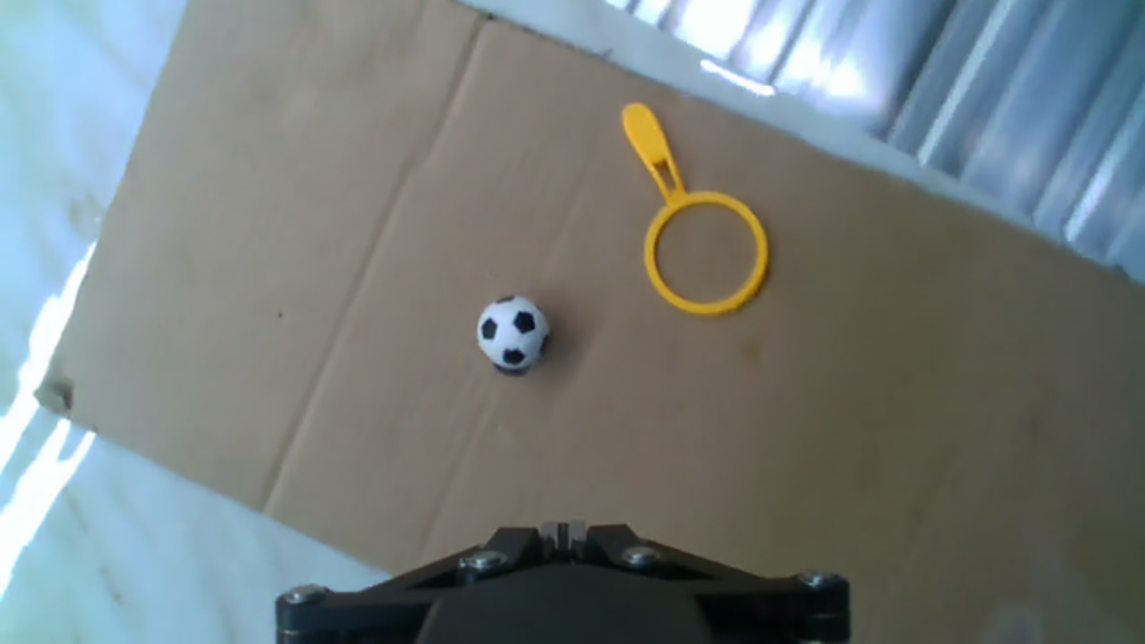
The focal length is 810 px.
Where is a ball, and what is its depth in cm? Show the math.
Pixel: (510, 324)
Endpoints: (491, 307), (536, 360)
Span in pixels = √((536 − 491)² + (360 − 307)²) = 70 px
Real span ≈ 3.3 cm
Distance from the camera = focal length × real span ÷ span in pixels = 810 × 3.3 ÷ 70 = 38.2 cm
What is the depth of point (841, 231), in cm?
40.0
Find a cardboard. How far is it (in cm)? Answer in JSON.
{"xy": [877, 430], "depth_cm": 40.0}
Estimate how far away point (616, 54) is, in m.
0.41
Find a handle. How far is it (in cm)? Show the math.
Pixel: (641, 126)
Endpoints: (630, 103), (677, 198)
Span in pixels = √((677 − 630)² + (198 − 103)²) = 106 px
Real span ≈ 5.3 cm
Distance from the camera = focal length × real span ÷ span in pixels = 810 × 5.3 ÷ 106 = 40.5 cm
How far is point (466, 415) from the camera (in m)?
0.42
